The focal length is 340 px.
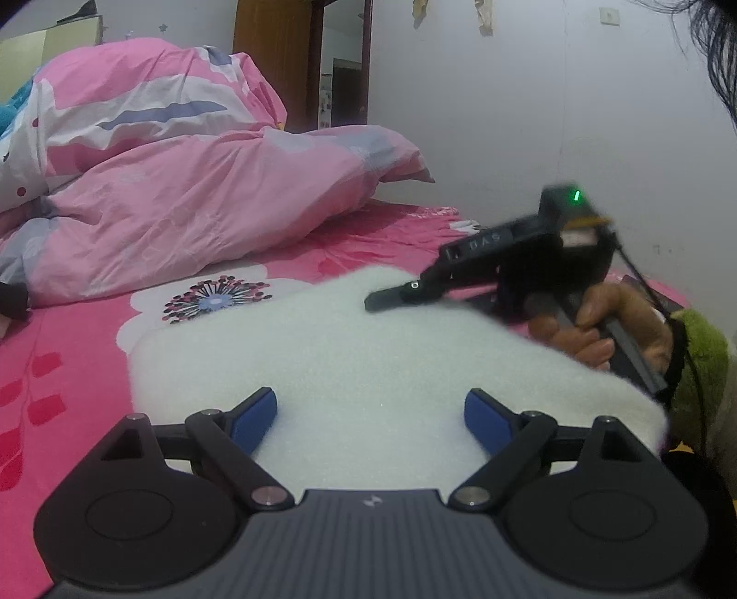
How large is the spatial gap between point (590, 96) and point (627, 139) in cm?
22.9

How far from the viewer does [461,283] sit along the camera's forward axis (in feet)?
0.677

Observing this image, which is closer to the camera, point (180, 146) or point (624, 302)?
point (624, 302)

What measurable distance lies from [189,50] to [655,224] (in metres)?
1.538

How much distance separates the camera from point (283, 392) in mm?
148

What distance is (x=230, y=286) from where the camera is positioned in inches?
16.29

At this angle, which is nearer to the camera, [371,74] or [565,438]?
[565,438]

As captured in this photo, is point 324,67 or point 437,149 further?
point 324,67

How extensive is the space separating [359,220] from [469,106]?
3.892ft

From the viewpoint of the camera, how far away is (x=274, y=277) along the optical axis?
1.448ft

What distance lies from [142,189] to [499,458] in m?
0.585

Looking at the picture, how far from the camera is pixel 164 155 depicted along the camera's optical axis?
461 millimetres

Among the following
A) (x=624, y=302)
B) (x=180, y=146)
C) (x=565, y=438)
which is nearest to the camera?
(x=565, y=438)

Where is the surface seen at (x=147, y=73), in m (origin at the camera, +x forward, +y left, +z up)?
(0.414, 0.421, 0.449)

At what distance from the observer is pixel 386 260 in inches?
20.62

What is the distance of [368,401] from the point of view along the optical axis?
5.78 inches

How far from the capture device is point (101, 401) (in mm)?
212

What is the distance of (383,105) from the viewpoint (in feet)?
6.026

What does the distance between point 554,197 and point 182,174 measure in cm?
51.4

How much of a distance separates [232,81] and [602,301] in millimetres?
762

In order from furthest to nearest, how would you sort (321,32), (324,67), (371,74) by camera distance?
(324,67) → (321,32) → (371,74)

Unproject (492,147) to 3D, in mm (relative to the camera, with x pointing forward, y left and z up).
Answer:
(1385, -567, 767)

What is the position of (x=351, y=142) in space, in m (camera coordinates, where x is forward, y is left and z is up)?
(0.599, 0.038, 0.327)
